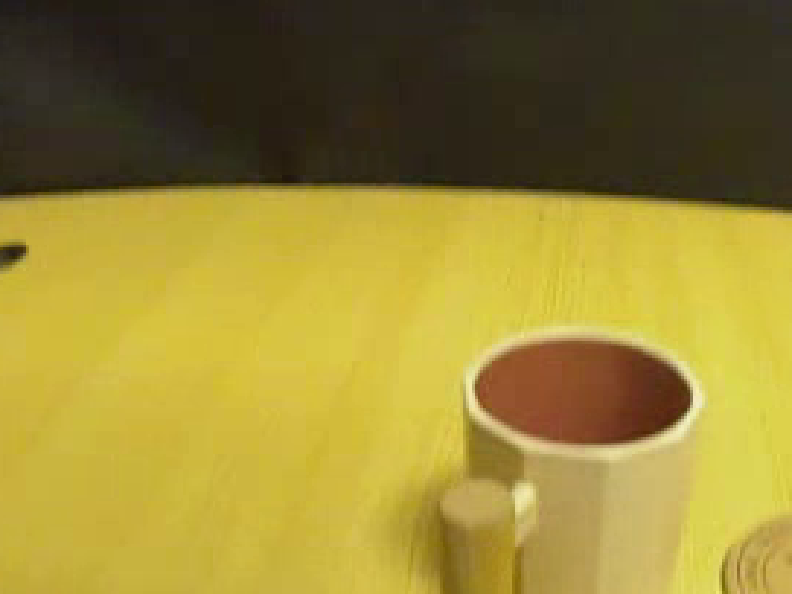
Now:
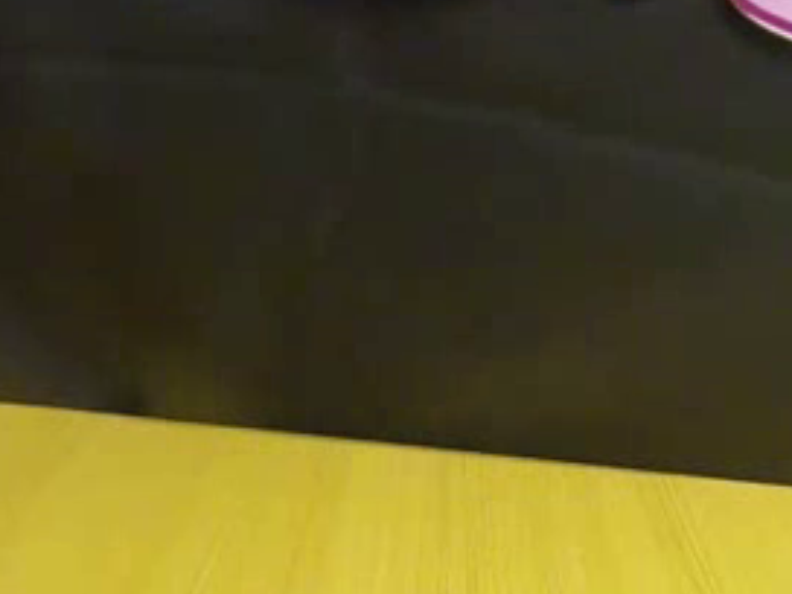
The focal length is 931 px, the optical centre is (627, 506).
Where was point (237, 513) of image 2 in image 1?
[367, 248]
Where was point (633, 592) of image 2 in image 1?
[691, 289]
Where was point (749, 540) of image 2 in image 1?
out of view
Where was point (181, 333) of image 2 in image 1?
[318, 122]
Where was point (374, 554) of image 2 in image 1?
[477, 267]
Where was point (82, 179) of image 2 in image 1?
[226, 10]
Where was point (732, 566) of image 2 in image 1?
[782, 275]
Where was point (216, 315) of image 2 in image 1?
[345, 105]
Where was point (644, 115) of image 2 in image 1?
out of view
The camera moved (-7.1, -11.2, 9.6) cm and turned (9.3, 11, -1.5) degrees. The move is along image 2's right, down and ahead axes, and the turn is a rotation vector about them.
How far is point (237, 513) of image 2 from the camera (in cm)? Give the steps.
Same point in image 1: (367, 248)
Lens distortion: too large to triangulate
Estimated depth ≈ 46.5 cm
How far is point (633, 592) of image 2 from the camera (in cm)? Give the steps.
Same point in image 1: (691, 289)
Lens distortion: too large to triangulate
Estimated depth ≈ 48.4 cm
